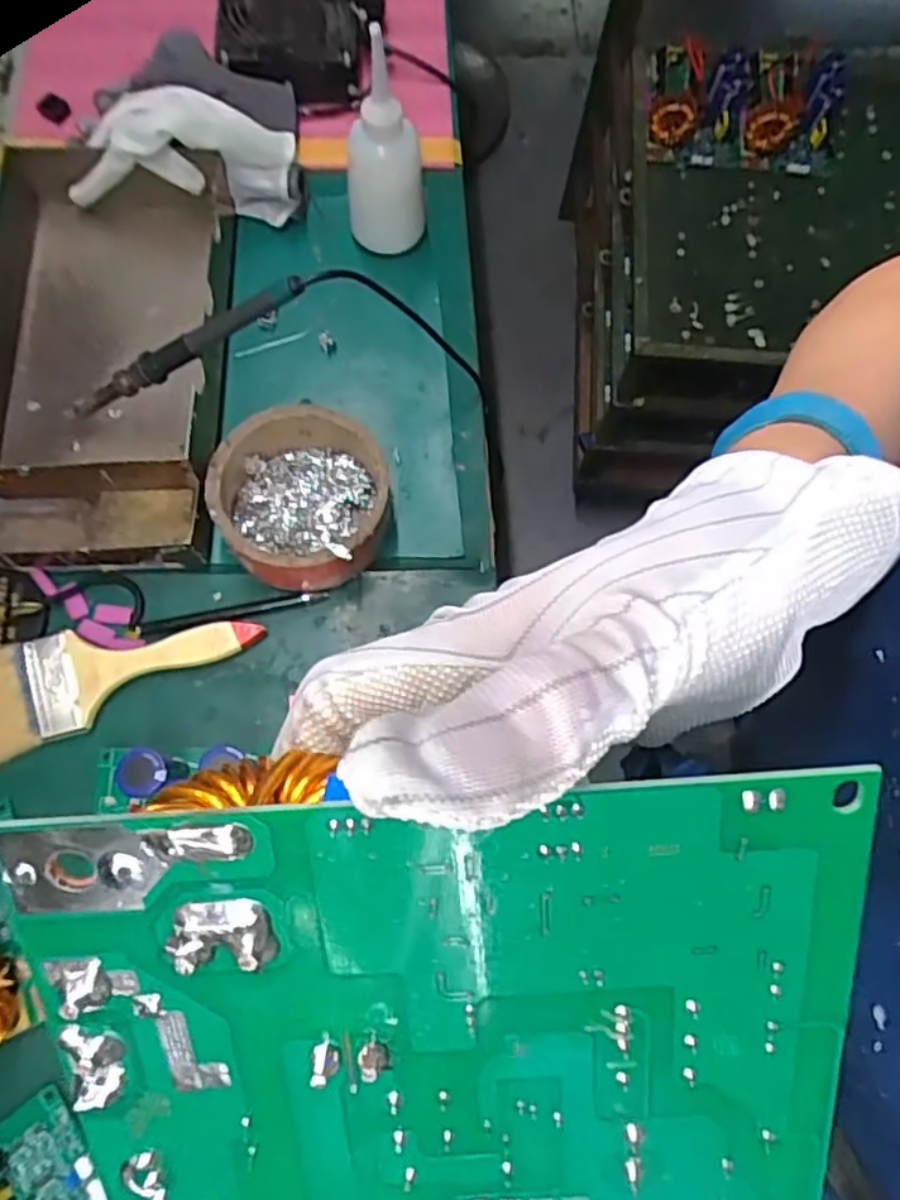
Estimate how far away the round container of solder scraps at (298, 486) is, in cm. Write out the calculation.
Opposite edges: (302, 404), (302, 592)
Real size across the line of sight ≈ 13.5 cm
Size in the image = 592 − 404 = 188 px
Focal length ≈ 770 px
Depth = focal length × real size / size in the image = 770 × 13.5 / 188 = 55.3 cm
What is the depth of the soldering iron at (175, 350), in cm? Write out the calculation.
Opposite edges: (72, 412), (306, 286)
Real size across the line of sight ≈ 18.3 cm
Size in the image = √((306 − 72)² + (412 − 286)²) = 266 px
Depth = focal length × real size / size in the image = 770 × 18.3 / 266 = 53.0 cm
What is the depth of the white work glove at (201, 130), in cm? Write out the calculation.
Opposite edges: (86, 141), (295, 161)
Real size across the line of sight ≈ 16.5 cm
Size in the image = √((295 − 86)² + (161 − 141)²) = 210 px
Depth = focal length × real size / size in the image = 770 × 16.5 / 210 = 60.5 cm
